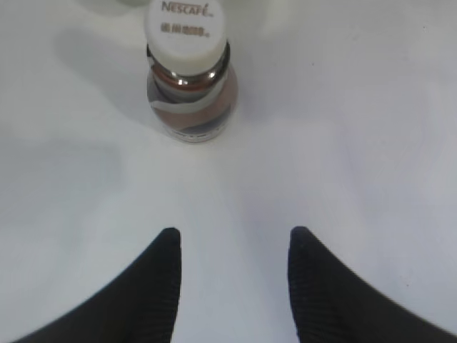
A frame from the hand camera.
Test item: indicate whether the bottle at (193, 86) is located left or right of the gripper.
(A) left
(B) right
A
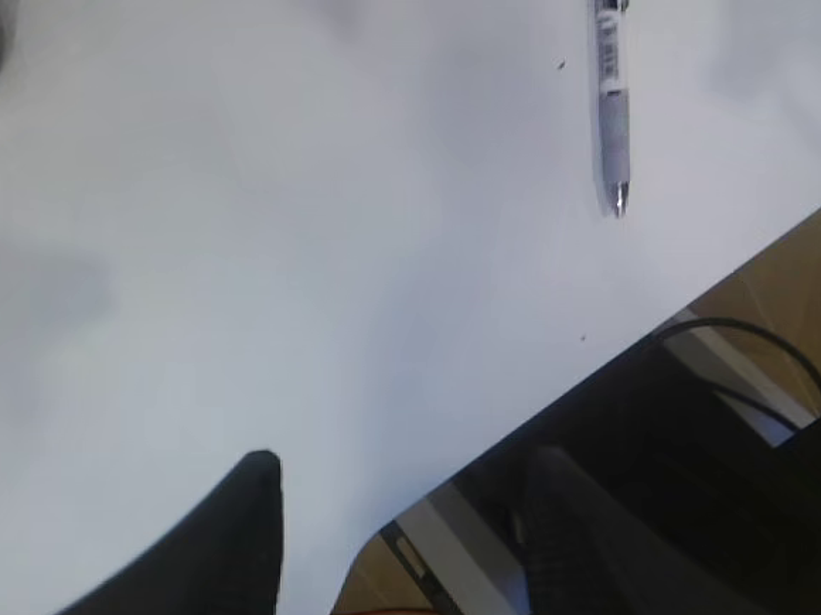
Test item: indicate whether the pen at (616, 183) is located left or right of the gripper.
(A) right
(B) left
A
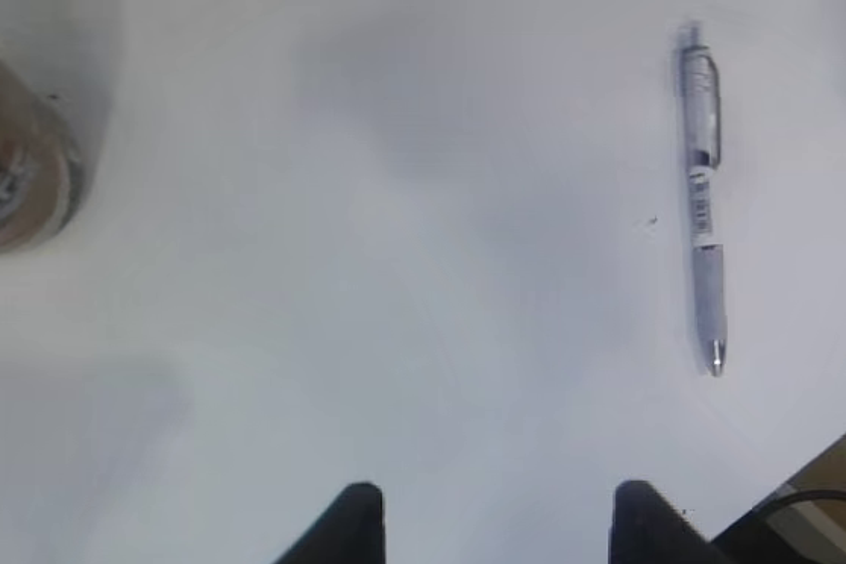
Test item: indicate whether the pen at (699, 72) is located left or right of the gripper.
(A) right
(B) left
A
